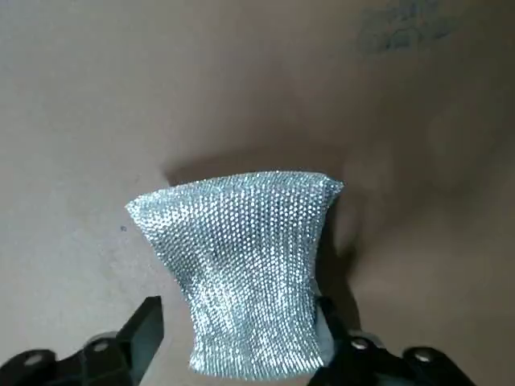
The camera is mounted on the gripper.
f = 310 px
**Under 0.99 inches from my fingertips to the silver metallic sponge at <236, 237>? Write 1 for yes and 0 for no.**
0

